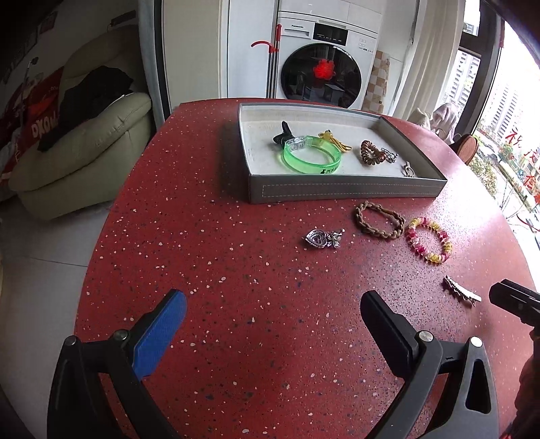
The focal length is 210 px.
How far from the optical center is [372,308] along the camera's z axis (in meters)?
0.091

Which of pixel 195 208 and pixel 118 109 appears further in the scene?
pixel 118 109

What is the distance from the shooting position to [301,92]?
103.9 centimetres

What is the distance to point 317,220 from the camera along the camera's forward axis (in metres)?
0.202

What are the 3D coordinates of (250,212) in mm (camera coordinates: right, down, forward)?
(-21, -18, 203)

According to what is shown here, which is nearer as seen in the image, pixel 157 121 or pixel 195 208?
pixel 195 208

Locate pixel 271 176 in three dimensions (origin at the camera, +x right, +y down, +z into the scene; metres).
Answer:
(-0.001, -0.049, 0.181)

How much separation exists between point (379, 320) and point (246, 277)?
0.106 meters

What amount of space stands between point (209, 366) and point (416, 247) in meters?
0.224

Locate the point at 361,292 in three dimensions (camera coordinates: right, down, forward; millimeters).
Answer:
(75, 51, 159)

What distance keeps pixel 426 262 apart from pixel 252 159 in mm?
241

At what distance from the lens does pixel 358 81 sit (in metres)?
0.962

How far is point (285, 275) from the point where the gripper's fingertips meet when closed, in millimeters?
36

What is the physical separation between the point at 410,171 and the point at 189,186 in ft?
1.066

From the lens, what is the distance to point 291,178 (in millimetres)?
186

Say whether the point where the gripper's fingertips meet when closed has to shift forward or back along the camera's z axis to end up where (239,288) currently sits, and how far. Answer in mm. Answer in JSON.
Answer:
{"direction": "forward", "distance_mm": 25}

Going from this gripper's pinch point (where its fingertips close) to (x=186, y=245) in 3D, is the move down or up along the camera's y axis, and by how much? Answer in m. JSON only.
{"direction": "up", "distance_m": 0.022}

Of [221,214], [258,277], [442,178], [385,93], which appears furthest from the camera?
[385,93]

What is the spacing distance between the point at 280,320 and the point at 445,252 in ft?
0.675

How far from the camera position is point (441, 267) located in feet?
0.580

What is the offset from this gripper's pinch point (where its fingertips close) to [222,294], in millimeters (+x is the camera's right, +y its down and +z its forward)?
(-38, 14, 22)

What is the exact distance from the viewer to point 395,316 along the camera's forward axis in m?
0.077

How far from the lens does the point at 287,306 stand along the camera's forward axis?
0.491 ft

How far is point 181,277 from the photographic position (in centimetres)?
15.8

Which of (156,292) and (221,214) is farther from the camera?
(221,214)

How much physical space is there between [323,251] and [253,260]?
62 mm

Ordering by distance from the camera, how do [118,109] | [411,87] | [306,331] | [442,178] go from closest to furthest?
1. [306,331]
2. [442,178]
3. [118,109]
4. [411,87]
